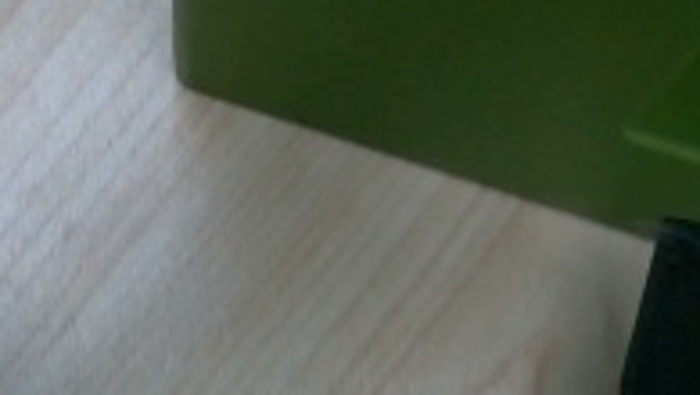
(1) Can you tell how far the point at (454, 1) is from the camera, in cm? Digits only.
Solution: 8.0
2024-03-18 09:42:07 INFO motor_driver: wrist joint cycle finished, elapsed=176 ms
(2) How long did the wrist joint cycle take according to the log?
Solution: 176 ms
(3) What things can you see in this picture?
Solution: a green object, a dark object, a wood-grain surface
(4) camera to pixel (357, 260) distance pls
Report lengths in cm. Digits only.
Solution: 10.5
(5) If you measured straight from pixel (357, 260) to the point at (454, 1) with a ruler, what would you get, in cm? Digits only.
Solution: 3.7
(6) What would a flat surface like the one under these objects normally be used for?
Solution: setting things on
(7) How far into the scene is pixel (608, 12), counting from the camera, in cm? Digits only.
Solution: 8.7
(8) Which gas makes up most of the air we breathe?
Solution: nitrogen
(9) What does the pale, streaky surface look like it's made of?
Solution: wood or wood-look laminate
